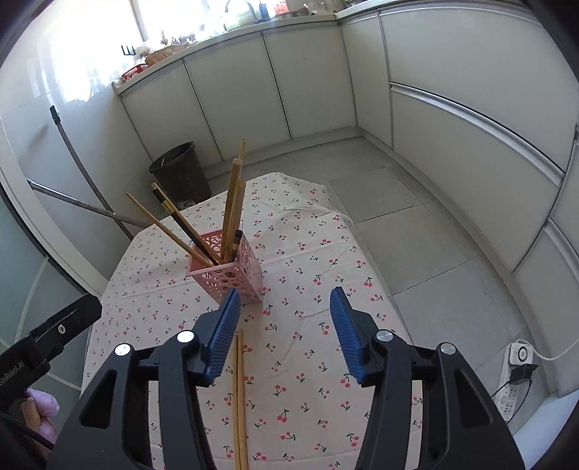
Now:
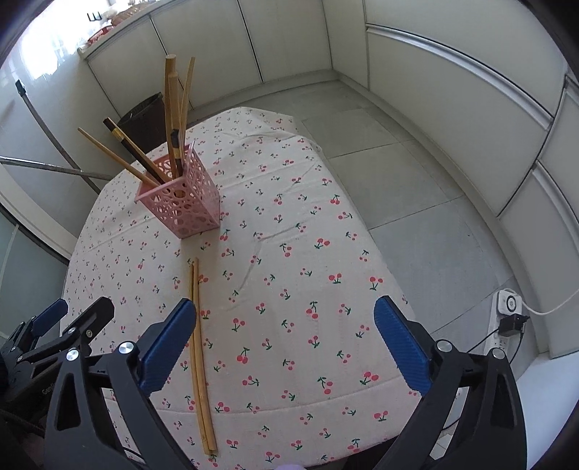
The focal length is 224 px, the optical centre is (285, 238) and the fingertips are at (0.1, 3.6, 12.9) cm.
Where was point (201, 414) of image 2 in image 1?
[239, 461]
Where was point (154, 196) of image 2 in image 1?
[206, 275]
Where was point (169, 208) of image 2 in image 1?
[218, 284]
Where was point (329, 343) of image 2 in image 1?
[358, 407]
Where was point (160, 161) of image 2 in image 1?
[208, 236]
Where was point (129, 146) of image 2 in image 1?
[179, 220]
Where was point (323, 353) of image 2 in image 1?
[352, 414]
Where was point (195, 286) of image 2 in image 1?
[240, 355]
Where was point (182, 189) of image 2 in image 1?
[233, 272]
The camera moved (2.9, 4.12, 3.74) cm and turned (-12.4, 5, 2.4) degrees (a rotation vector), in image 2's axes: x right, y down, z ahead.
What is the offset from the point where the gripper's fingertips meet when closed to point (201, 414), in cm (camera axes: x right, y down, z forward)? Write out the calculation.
In image 1: (239, 461)
Lens distortion: too large to triangulate
Depth by eye ≈ 17.0 cm
Right of the camera ≈ -9.0 cm
Down from the camera ≈ 18.7 cm
From the fingertips = (right, down, depth) − fingertips = (-9.0, 18.7, 17.0) − (0.1, 3.6, 12.9) = (-9.1, 15.1, 4.1) cm
Between the fingers? no
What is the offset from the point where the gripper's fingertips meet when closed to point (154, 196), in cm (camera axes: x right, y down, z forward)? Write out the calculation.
In image 1: (206, 275)
Lens distortion: too large to triangulate
Depth by eye ≈ 22.0 cm
Right of the camera ≈ -14.9 cm
Down from the camera ≈ -4.8 cm
From the fingertips = (right, down, depth) − fingertips = (-14.9, -4.8, 22.0) − (0.1, 3.6, 12.9) = (-15.0, -8.4, 9.1) cm
Between the fingers? no
